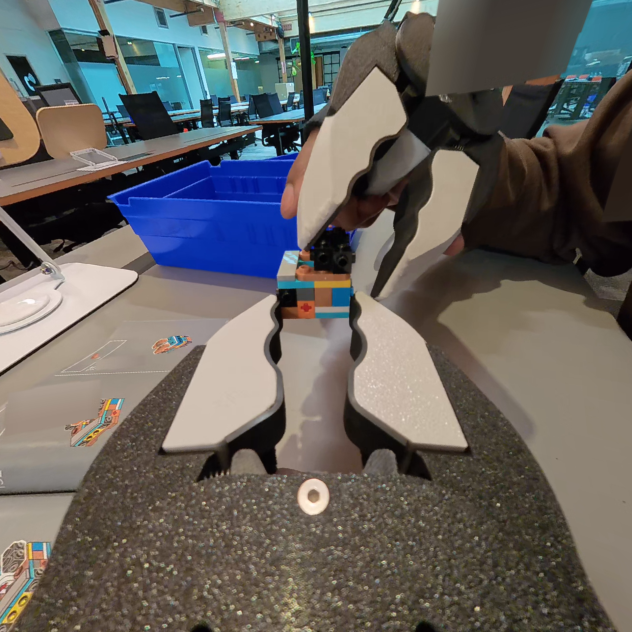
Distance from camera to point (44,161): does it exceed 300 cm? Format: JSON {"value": false}
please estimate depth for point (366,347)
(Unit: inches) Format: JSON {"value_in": 3.6}
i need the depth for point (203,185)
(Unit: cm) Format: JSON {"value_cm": 47.4}
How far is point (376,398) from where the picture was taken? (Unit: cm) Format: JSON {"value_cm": 7.3}
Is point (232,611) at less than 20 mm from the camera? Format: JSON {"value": false}
